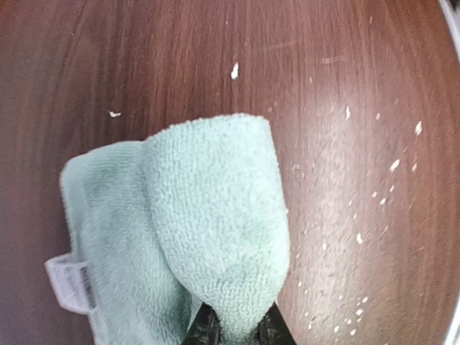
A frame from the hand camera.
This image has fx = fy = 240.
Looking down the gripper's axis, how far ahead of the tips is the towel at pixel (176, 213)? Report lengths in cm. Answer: 1.3 centimeters forward.
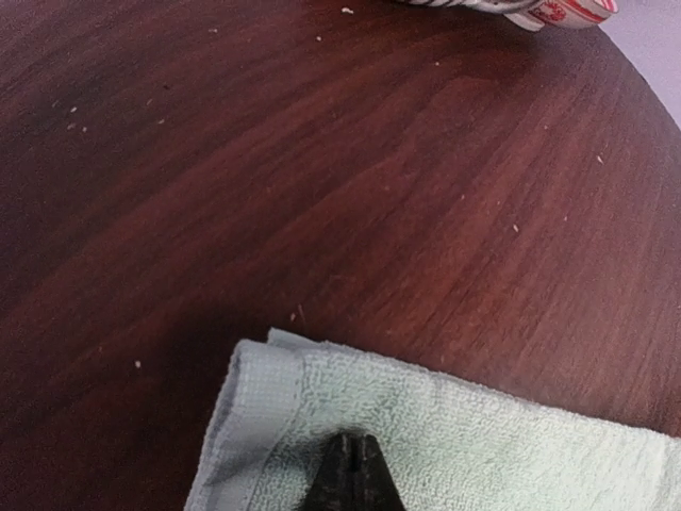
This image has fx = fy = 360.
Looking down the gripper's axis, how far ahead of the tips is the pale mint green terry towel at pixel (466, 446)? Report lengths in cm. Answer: 0.7 centimeters forward.
